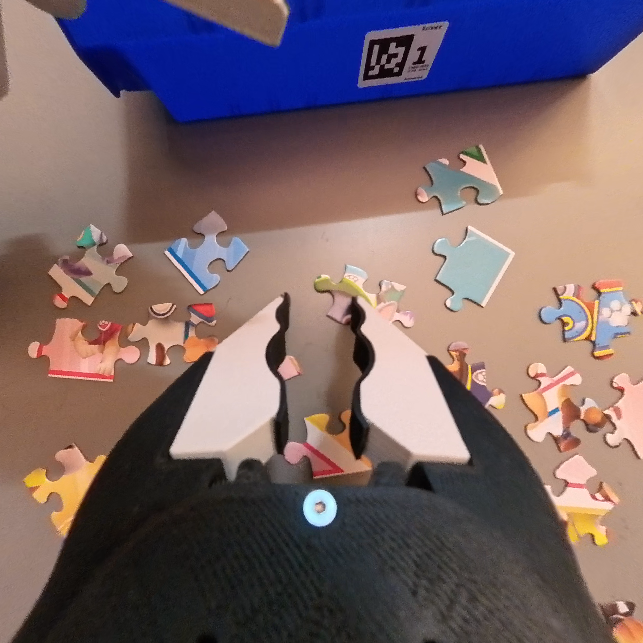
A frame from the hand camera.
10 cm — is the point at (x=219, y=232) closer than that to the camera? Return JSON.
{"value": false}
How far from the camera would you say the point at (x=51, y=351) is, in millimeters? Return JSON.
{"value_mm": 158}
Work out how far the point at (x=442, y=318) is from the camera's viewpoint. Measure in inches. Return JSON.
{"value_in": 6}
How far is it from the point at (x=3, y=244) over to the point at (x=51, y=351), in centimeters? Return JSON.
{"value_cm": 7}
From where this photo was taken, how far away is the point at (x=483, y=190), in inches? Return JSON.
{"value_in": 7}
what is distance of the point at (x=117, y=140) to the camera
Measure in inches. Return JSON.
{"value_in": 7}
